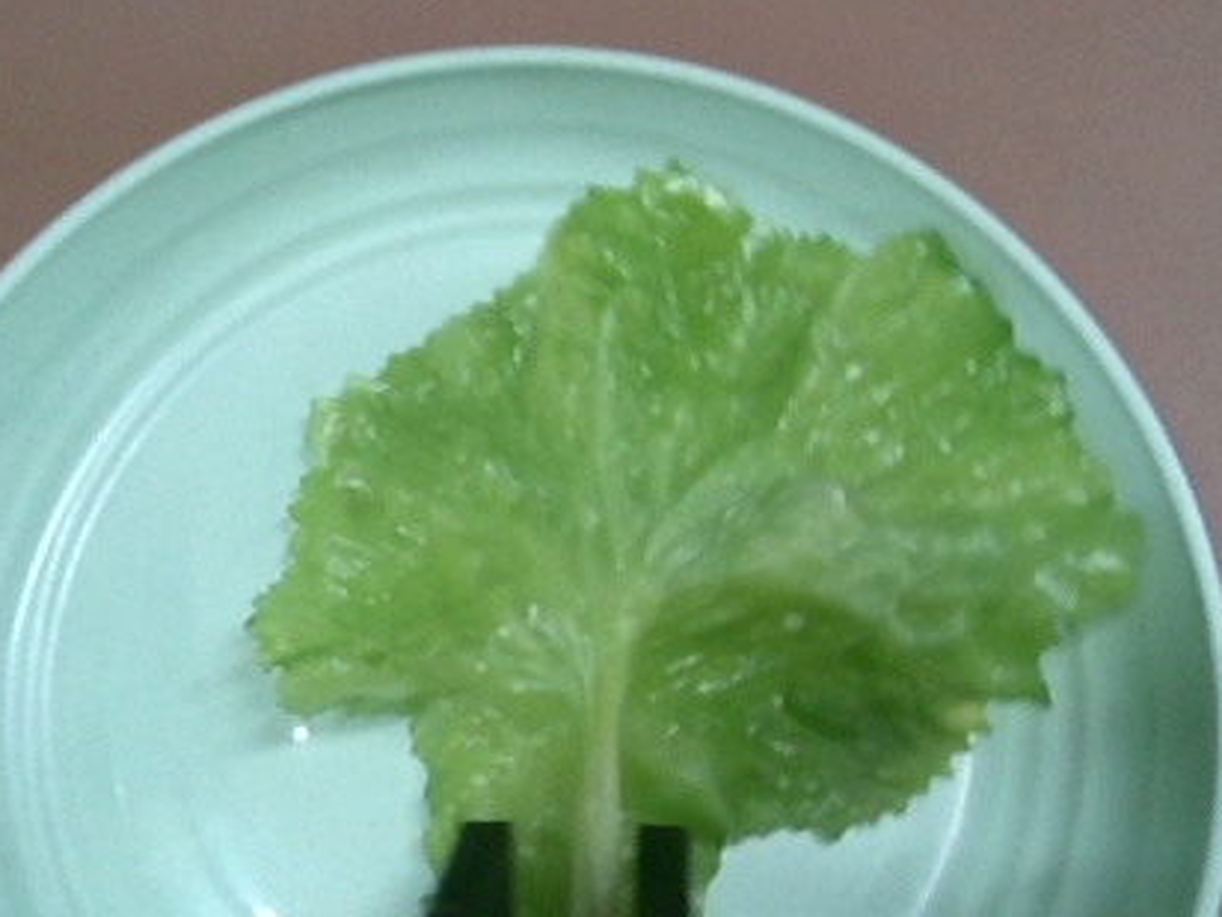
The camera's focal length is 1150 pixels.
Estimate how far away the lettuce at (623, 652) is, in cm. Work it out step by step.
Real size ≈ 10.4 cm
Opposite edges: (335, 396), (831, 838)
Size in the image = √((831 - 335)² + (838 - 396)²) = 664 px
Depth = focal length × real size / size in the image = 1150 × 10.4 / 664 = 18.0 cm
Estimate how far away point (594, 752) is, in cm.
15.9
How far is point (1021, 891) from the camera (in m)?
0.171
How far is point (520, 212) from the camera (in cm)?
20.6
